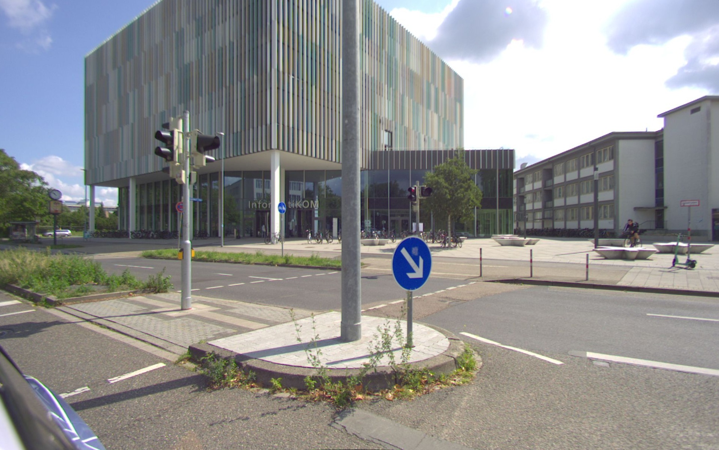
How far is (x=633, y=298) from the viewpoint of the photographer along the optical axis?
9.29 metres

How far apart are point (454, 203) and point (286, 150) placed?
658 inches

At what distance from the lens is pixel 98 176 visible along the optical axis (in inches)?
2216

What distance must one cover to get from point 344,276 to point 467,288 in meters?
4.89

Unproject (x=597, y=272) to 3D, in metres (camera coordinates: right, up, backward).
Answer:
(8.75, -1.69, -13.42)

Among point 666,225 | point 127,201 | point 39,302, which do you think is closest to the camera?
point 39,302

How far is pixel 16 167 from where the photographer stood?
2287 inches

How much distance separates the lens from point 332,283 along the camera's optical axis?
38.9ft

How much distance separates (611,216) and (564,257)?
32.6 m

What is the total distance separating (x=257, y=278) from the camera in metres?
12.8

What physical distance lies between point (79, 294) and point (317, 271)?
339 inches

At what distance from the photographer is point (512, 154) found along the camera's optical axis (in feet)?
142

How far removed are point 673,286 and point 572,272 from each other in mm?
3454

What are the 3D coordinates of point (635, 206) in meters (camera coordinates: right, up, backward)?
(30.72, 1.85, -40.77)

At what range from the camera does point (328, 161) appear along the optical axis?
38304 millimetres

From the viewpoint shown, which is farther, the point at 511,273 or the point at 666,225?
the point at 666,225

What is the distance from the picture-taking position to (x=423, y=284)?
11.9 metres

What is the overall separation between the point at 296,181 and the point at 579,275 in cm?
4106

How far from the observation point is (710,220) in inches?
1335

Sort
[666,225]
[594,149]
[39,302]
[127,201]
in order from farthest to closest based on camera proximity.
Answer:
[127,201] > [594,149] > [666,225] > [39,302]

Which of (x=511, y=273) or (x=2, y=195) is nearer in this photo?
(x=511, y=273)

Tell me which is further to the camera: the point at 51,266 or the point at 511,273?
the point at 511,273

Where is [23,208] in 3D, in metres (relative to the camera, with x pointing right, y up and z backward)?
(-61.93, 2.72, -70.02)
